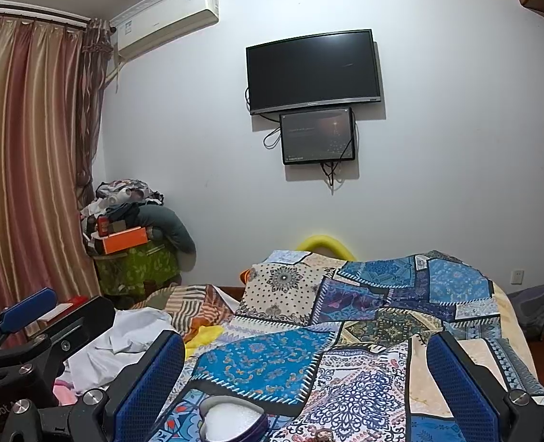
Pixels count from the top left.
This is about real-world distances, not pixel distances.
how far away is pixel (x=75, y=102) from pixel (x=433, y=138)
I'd say 2.46 m.
closer one? pixel (x=543, y=304) / pixel (x=484, y=106)
Pixel (x=543, y=304) is closer to the camera.
Which is at less depth: pixel (x=476, y=439) or pixel (x=399, y=169)?
That's pixel (x=476, y=439).
